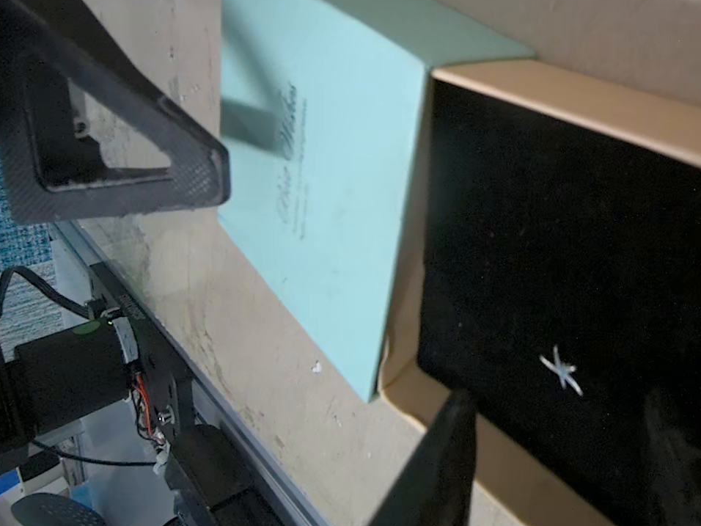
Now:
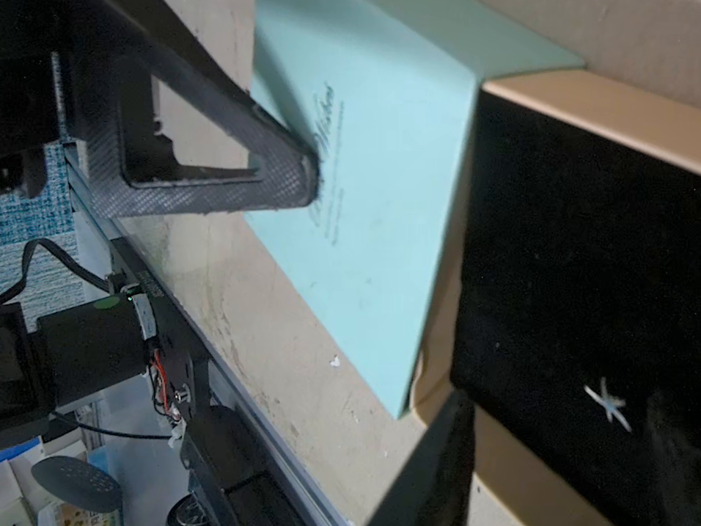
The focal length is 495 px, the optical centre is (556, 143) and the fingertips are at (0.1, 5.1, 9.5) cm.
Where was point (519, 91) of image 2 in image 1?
[467, 77]
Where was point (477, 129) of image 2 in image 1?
[430, 115]
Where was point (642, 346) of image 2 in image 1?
[589, 311]
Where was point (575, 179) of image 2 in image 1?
[523, 158]
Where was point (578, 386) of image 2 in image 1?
[534, 357]
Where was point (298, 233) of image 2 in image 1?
[268, 232]
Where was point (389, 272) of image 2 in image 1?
[360, 262]
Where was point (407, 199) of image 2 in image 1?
[373, 190]
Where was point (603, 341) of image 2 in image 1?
[555, 310]
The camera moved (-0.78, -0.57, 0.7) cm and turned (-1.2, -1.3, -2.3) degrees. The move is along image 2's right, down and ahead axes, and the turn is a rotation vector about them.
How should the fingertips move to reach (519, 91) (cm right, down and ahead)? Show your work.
In image 1: (467, 77)
Lens distortion: small
With the camera's turn undone = (467, 77) rotated by (1.2, 1.3, 2.3) degrees = (481, 63)
Disparity in x = 481 − 519 = -38 px
Pixels from centre = 481 − 556 = -75 px
Depth = (focal length × move right − pixels from centre × move ahead) / disparity = (495 × (-0.78) − (-75) × 0.7) / (-38) = (-386.1 − (-52.5)) / (-38) = -333.6 / (-38) = 8.8 cm
Right of the camera = (x − centre x) × depth / focal length = (519 − 556) × 8.8 / 495 = -0.7 cm
Down from the camera = (y − centre y) × depth / focal length = (91 − 143) × 8.8 / 495 = -0.9 cm
Offset = (right, down, depth) − fingertips = (-0.7, -0.9, 8.8) − (0.1, 5.1, 9.5) = (-0.8, -6.0, -0.7) cm
Is that point where the fingertips would close? no
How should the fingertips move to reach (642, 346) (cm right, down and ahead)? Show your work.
In image 1: (589, 311)
Lens distortion: small
With the camera's turn undone = (589, 311) rotated by (1.2, 1.3, 2.3) degrees = (593, 301)
Disparity in x = 593 − 642 = -49 px
Pixels from centre = 593 − 556 = 37 px
Depth = (focal length × move right − pixels from centre × move ahead) / disparity = (495 × (-0.78) − 37 × 0.7) / (-49) = (-386.1 − 25.9) / (-49) = -412 / (-49) = 8.4 cm
Right of the camera ≈ 1.5 cm
Down from the camera ≈ 3.2 cm
Offset = (right, down, depth) − fingertips = (1.5, 3.2, 8.4) − (0.1, 5.1, 9.5) = (1.4, -1.9, -1.1) cm
Is that point where the fingertips would close? no
